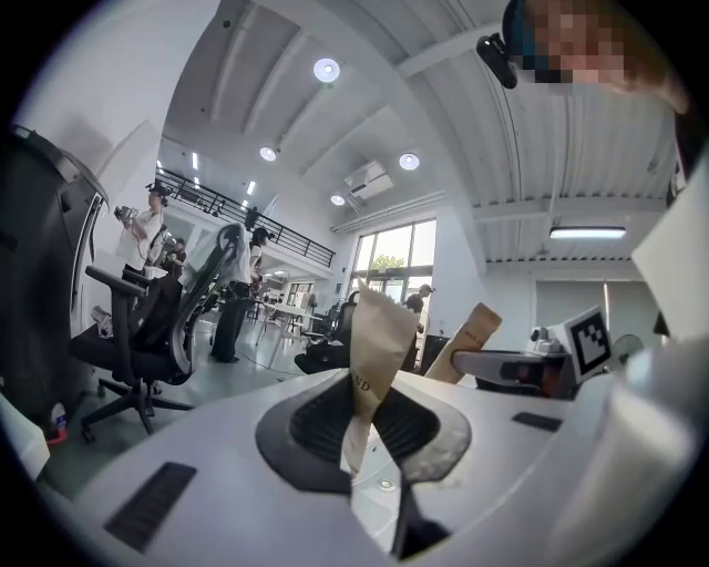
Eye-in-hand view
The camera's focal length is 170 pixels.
Prompt: How far away from the viewer does the surface at (485, 280) sit?
Response: 3.18m

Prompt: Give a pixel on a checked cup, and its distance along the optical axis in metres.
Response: Can't see any checked cup

Prompt: Do you have the tan packet in sight? (yes/no)
Response: Yes

Prompt: How much greater is the camera distance to the surface at (304, 261) than to the surface at (421, 238)?
Response: 1.10m

